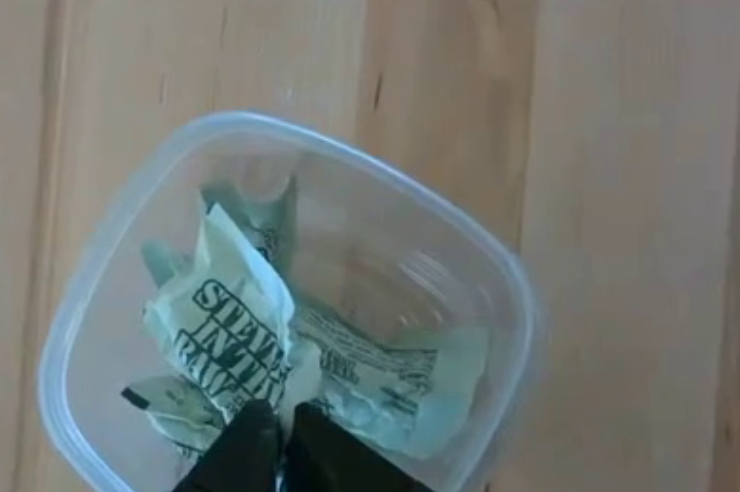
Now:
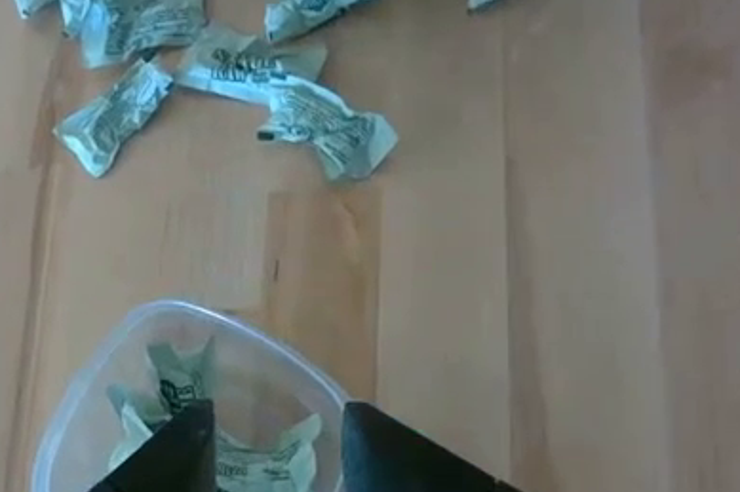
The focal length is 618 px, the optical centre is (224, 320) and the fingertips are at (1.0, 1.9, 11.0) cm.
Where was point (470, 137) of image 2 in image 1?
out of view
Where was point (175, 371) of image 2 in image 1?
[240, 225]
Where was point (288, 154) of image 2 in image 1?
out of view
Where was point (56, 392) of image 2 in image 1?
[73, 258]
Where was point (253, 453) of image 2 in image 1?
[364, 339]
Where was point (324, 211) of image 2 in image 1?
[452, 4]
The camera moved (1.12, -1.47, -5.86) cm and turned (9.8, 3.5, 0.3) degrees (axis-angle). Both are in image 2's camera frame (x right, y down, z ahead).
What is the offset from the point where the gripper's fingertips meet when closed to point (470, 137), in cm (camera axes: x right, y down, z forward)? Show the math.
Match in image 1: out of view, so can't triangulate
Depth by eye ≈ 22.7 cm
Right of the camera = (x − centre x) × depth ÷ focal length = (470 − 224) × 22.7 ÷ 618 = 9.0 cm
Down from the camera = (y − centre y) × depth ÷ focal length = (137 − 320) × 22.7 ÷ 618 = -6.7 cm
From the fingertips = (right, down, depth) − fingertips = (9.0, -6.7, 22.7) − (1.0, 1.9, 11.0) = (8.0, -8.6, 11.7) cm
Would closing now pinch that exact spot? no
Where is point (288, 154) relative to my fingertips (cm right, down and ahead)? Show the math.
Match in image 1: out of view, so can't triangulate
Depth by eye ≈ 24.4 cm
Right of the camera = (x − centre x) × depth ÷ focal length = (288 − 224) × 24.4 ÷ 618 = 2.5 cm
Down from the camera = (y − centre y) × depth ÷ focal length = (154 − 320) × 24.4 ÷ 618 = -6.6 cm
From the fingertips = (right, down, depth) − fingertips = (2.5, -6.6, 24.4) − (1.0, 1.9, 11.0) = (1.5, -8.5, 13.4) cm
Would closing now pinch that exact spot? no
